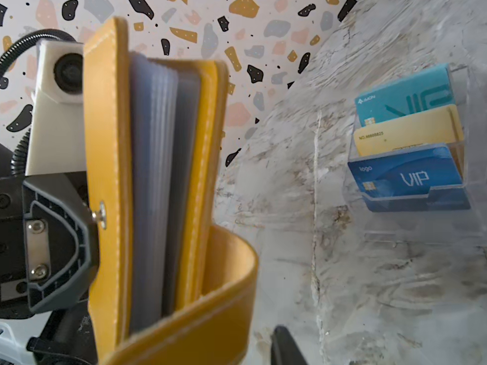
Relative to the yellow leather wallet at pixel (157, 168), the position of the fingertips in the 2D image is lower.
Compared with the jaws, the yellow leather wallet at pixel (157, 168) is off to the left.
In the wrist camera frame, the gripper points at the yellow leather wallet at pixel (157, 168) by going up.
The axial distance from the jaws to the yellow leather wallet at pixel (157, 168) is 1.0 centimetres.
